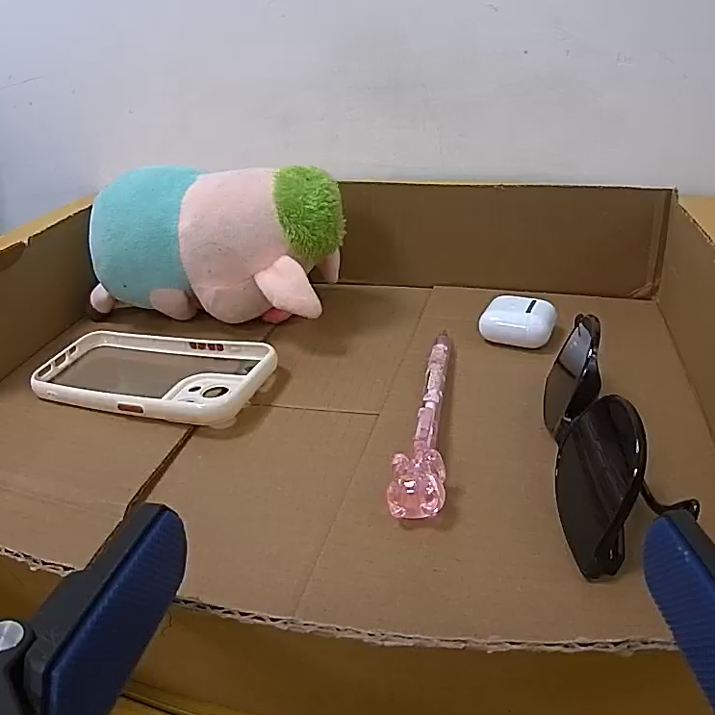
Query: I'm about to grab the plush pig @ (x=181, y=243). How wide is it?
(A) 2.8 centimetres (B) 5.1 centimetres (C) 9.2 centimetres (D) 1.5 centimetres
Result: (C)
Query: Please report the distance between the lens and the pink pen @ (x=417, y=495).
(A) 22.4 centimetres (B) 2.2 centimetres (C) 10.3 centimetres (D) 4.7 centimetres
Result: (A)
